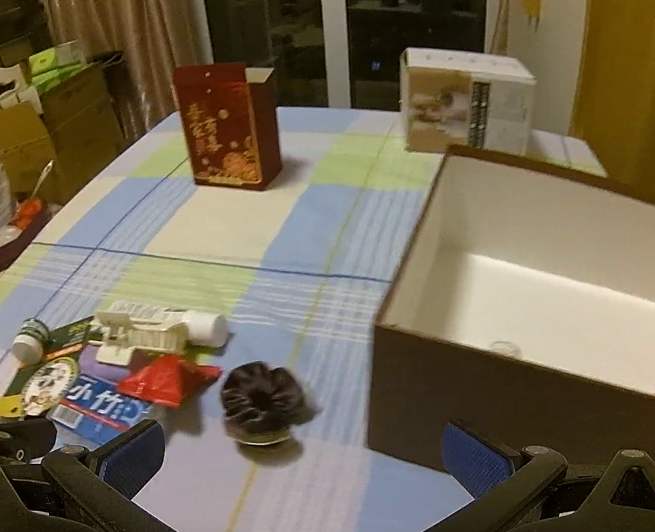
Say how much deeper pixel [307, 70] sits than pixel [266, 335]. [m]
1.495 meters

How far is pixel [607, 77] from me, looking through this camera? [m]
0.623 meters

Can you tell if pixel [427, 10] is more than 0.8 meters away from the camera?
Yes

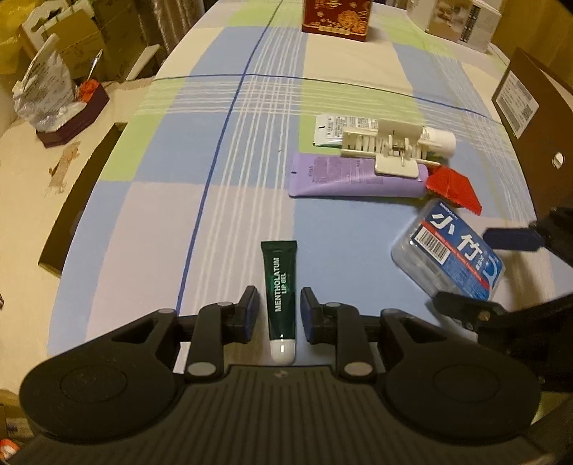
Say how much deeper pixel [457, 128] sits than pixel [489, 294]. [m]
0.120 meters

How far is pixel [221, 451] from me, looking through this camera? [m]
0.035 meters

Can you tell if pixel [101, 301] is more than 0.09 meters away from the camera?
Yes

